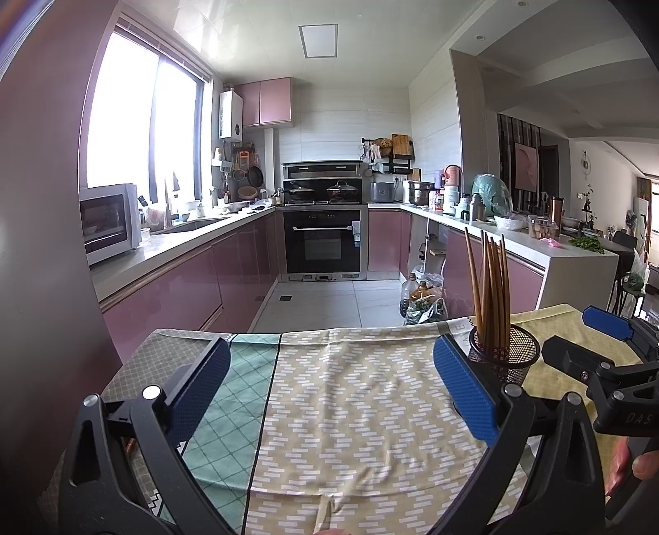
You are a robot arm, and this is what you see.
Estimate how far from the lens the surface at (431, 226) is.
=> Approx. 1.7 m.
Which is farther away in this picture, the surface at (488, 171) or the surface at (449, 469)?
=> The surface at (488, 171).
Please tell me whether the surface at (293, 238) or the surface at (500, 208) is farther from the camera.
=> The surface at (293, 238).
